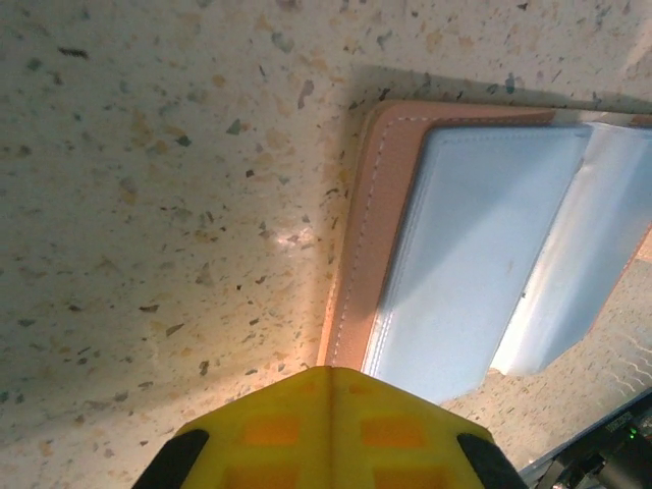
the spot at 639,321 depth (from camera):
26 cm
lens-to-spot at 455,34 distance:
8 cm
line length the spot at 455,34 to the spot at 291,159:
4 cm
